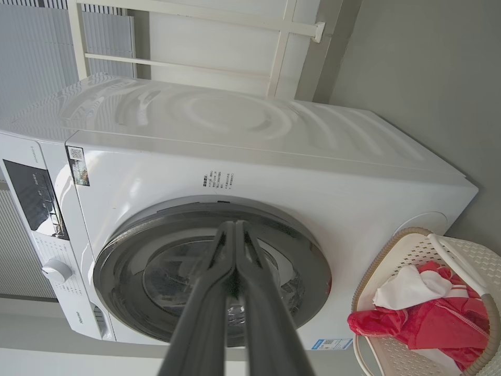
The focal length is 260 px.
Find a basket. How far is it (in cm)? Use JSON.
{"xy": [458, 254], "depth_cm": 37.5}
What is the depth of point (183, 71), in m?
1.20
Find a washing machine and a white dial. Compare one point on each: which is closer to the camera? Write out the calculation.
Washing machine: at (142, 160), depth ≈ 39.8 cm
White dial: at (57, 270), depth ≈ 53.4 cm
Comparison: 39.8 < 53.4
Closer to the camera: washing machine
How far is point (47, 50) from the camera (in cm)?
101.5
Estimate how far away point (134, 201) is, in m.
0.43
